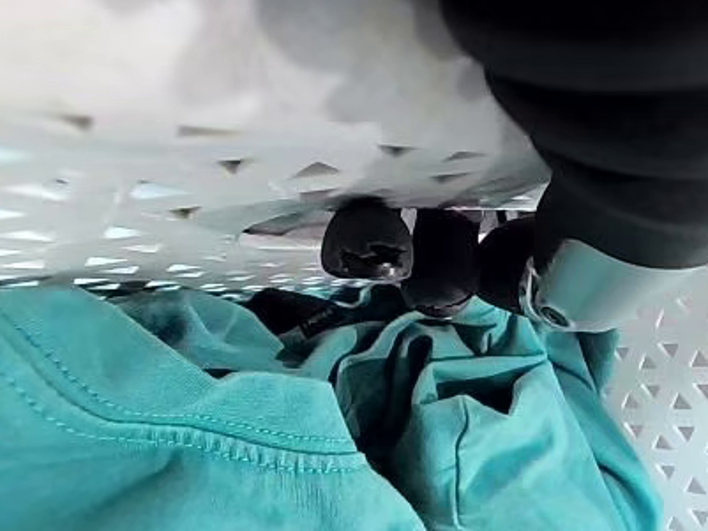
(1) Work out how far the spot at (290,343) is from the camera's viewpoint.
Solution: I'd say 17.6 centimetres.
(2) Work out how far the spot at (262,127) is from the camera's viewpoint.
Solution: I'd say 6.6 centimetres.
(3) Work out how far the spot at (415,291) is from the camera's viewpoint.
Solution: I'd say 12.9 centimetres.
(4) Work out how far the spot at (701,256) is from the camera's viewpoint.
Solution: I'd say 7.6 centimetres.
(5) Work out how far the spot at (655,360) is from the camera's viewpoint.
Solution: I'd say 20.4 centimetres.
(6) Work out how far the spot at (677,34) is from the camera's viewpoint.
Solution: I'd say 4.3 centimetres.
